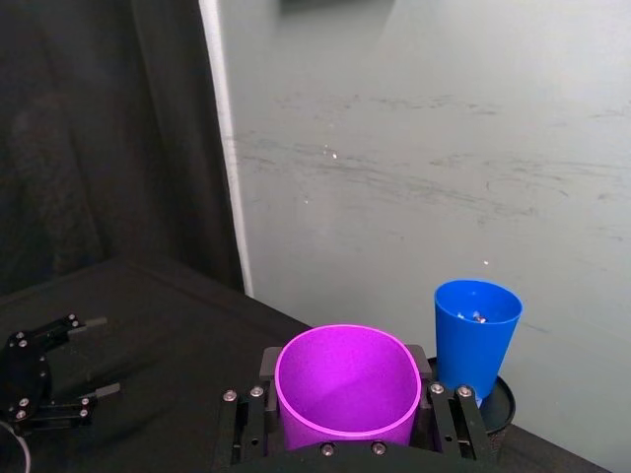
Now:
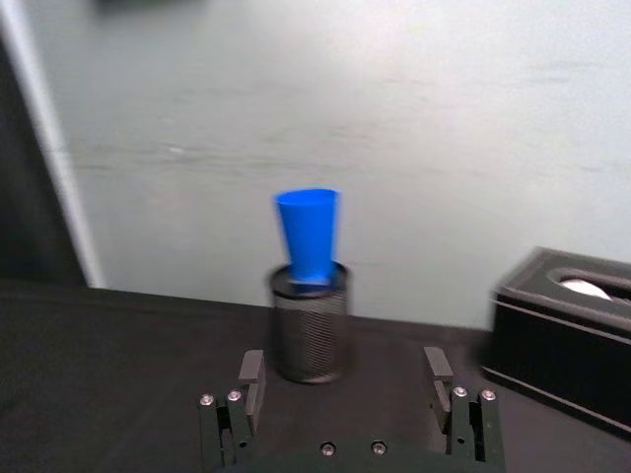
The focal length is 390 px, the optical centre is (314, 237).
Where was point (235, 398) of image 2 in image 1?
on the gripper
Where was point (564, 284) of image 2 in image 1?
out of view
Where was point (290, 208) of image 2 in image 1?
[449, 317]
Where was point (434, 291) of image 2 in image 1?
[614, 381]
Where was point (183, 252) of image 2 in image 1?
[325, 256]
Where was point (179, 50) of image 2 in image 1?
[354, 54]
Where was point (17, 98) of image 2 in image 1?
[204, 90]
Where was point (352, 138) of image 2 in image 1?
[541, 178]
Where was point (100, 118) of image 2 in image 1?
[269, 114]
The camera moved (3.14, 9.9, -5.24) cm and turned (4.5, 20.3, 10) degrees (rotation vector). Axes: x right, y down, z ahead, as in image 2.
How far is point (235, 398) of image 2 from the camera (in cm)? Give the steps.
Match in image 1: it moves with the camera, so can't triangulate
Depth by eye ≈ 13.9 cm
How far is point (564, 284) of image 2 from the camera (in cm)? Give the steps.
Match in image 1: out of view, so can't triangulate
Depth by eye ≈ 35.1 cm
